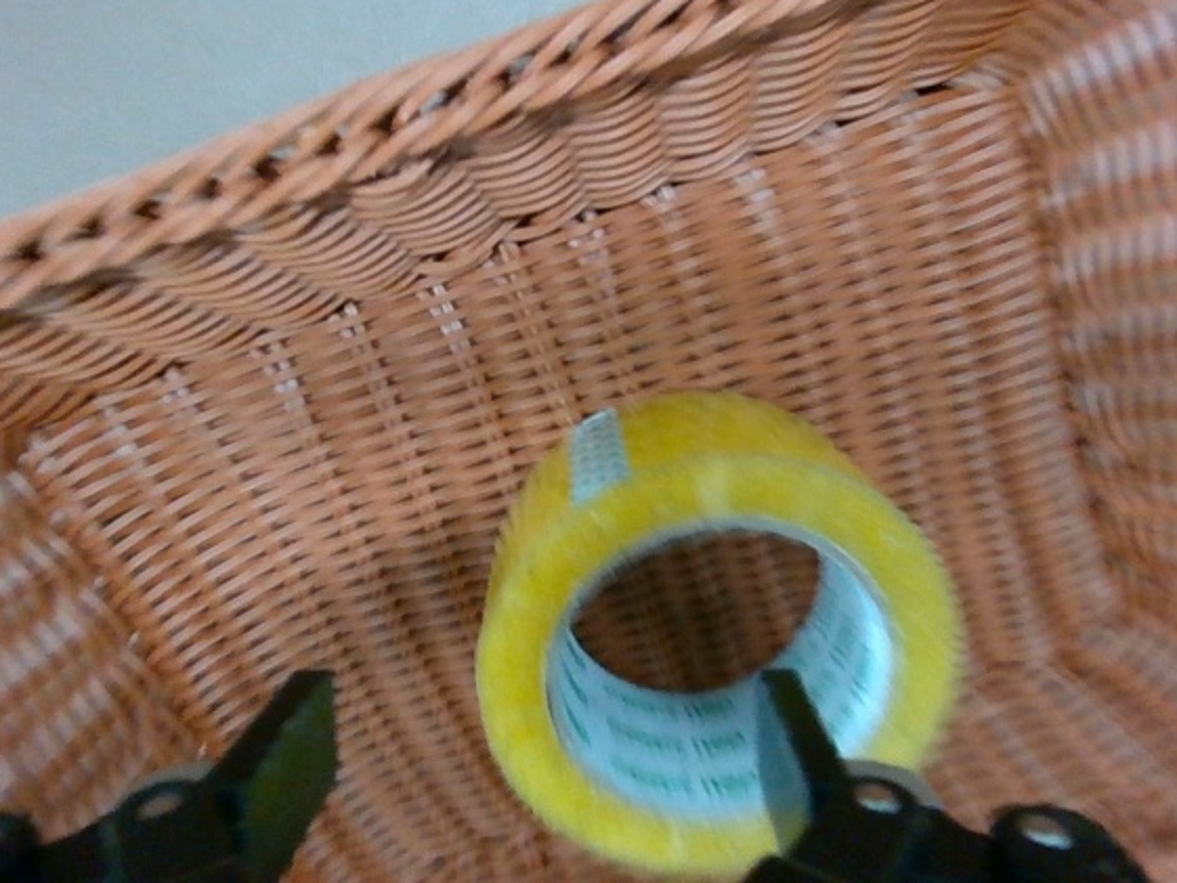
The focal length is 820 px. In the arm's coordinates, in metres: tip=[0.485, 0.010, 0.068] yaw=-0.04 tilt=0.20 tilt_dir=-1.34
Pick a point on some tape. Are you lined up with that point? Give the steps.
Tape: at (550, 718)
Spot straight below the gripper: (547, 665)
Error right in the picture: about 0.000 m
Error up in the picture: about -0.014 m
Picture right, in the arm's axes = (cos(yaw), sin(yaw)) = (cos(-0.04), sin(-0.04)) = (0.999, -0.040)
Picture up, in the arm's axes = (-sin(yaw), cos(yaw)) = (0.040, 0.999)
Move = error right * picture right + error up * picture up = 0.000 * (0.999, -0.040) + (-0.014) * (0.040, 0.999) = (-0.001, -0.014) m
Goal = tip + move = (0.485, 0.010) + (-0.001, -0.014) = (0.484, -0.004) m
Length of the move = sqrt((-0.001)^2 + (-0.014)^2) = 0.014 m
Lined up (within 0.02 m)? 0.014 < 0.02, so yes
